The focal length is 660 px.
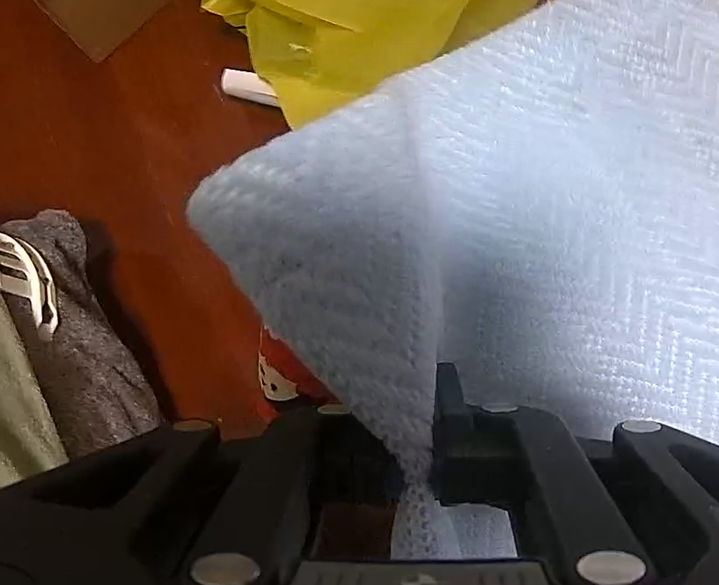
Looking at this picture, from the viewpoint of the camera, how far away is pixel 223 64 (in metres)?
0.80

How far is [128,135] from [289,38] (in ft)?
0.93

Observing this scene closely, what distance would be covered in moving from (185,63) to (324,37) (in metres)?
0.28

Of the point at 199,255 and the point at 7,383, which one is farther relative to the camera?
the point at 199,255

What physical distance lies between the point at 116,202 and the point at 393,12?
44.3cm

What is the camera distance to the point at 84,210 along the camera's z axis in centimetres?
80.9

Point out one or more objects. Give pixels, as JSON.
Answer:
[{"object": "light blue knit garment", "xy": [641, 175]}]

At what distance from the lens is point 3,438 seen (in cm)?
41.1

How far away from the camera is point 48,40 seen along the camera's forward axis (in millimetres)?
870

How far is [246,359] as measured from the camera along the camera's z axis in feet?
2.43

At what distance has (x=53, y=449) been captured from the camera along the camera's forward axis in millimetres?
461

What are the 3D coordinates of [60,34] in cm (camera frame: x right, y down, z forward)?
(-46.7, -37.7, 86.7)

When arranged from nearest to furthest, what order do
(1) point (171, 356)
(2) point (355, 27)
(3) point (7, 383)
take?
(3) point (7, 383), (2) point (355, 27), (1) point (171, 356)

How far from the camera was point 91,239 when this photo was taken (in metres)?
0.80

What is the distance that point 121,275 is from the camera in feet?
2.57

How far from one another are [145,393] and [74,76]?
0.49 m

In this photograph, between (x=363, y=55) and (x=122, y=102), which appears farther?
(x=122, y=102)

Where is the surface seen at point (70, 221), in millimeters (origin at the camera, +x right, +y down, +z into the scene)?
(-321, -71, 670)
